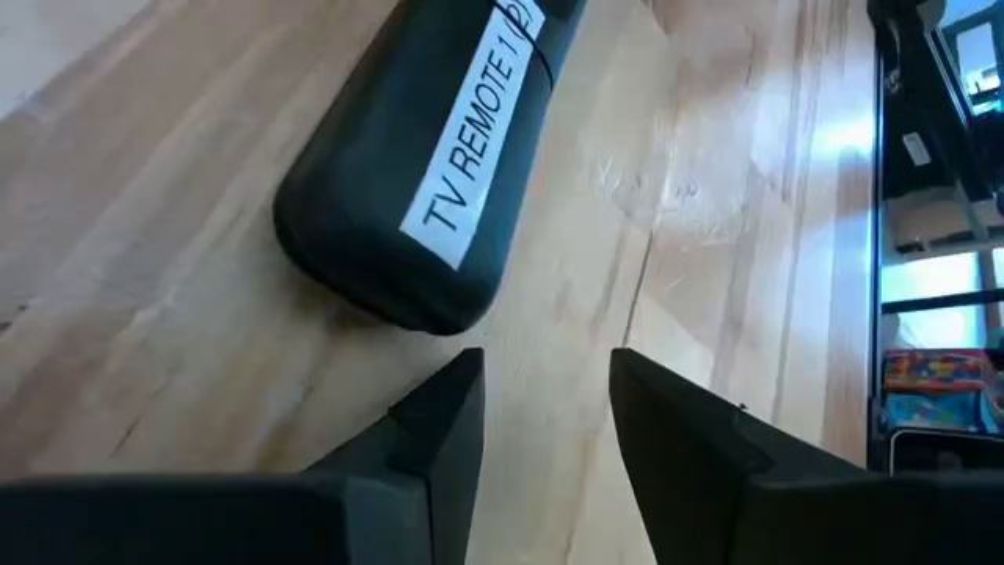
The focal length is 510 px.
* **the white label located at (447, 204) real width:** 1.2 centimeters
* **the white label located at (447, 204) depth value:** 9.2 centimeters
